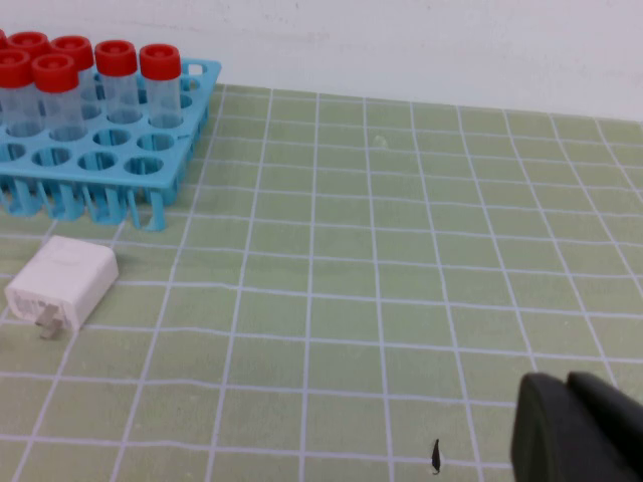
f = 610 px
Input: What's the depth of point 205,371 in this frame?
Output: It's 361 millimetres away.
Input: What's the depth of point 525,209 in this frame?
Output: It's 510 millimetres away.
Input: What's the depth of point 596,109 in this frame?
Output: It's 631 millimetres away.
Input: What's the depth of point 59,264 in this frame?
Output: It's 377 millimetres away.
Input: What's the depth of point 204,443 in this frame?
Output: It's 327 millimetres away.
